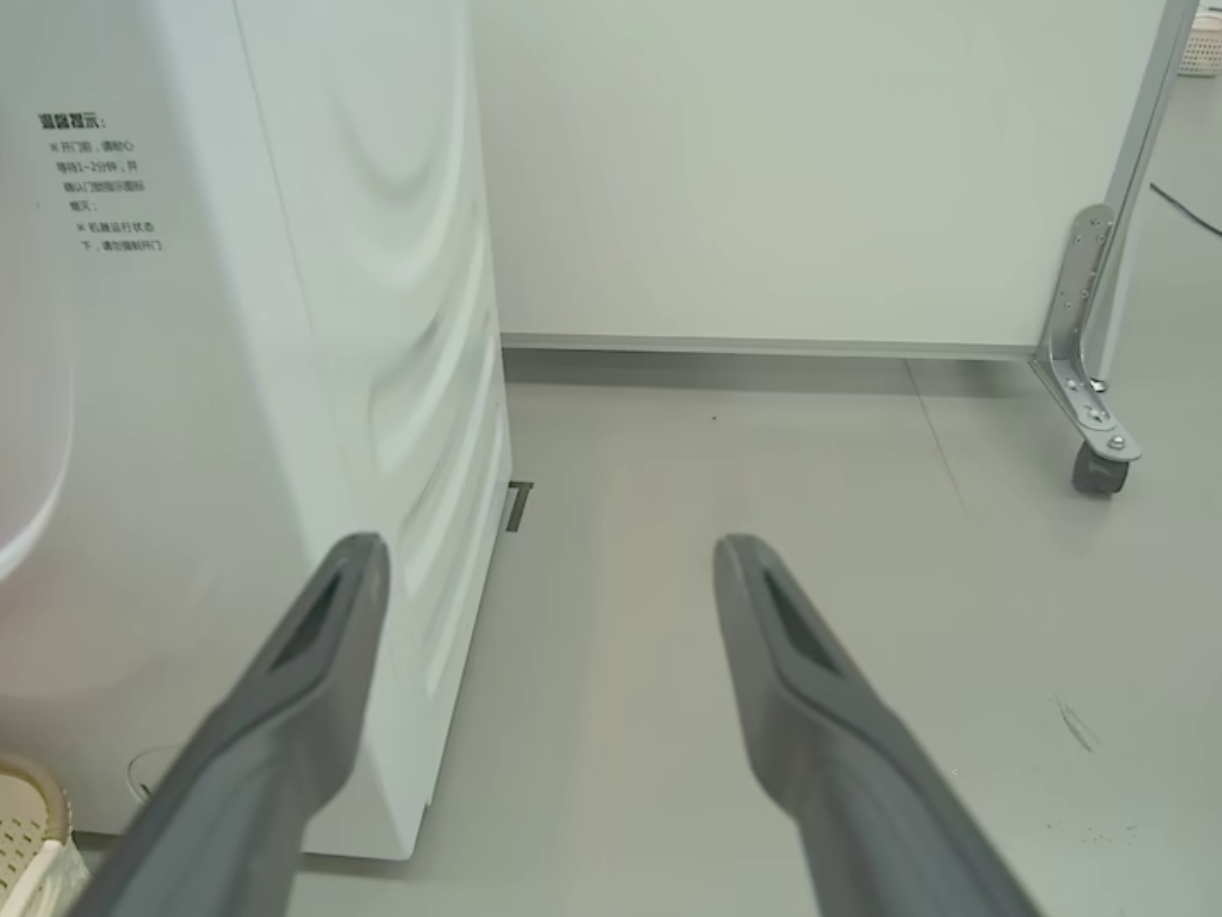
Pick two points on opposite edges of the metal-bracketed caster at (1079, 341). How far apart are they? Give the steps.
Real size ~ 25.7 cm
Edge pixels: (1069, 243), (1095, 495)
Size in pixels = sqrt((1095 - 1069)**2 + (495 - 243)**2) = 253 px
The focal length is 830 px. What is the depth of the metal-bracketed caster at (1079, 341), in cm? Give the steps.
Distance from the camera = focal length * real size / size in pixels = 830 * 25.7 / 253 = 84.3 cm
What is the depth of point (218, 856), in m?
0.067
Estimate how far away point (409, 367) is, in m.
0.516
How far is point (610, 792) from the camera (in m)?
0.598
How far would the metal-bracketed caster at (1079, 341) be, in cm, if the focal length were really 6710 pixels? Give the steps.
Distance from the camera = focal length * real size / size in pixels = 6710 * 25.7 / 253 = 681.6 cm
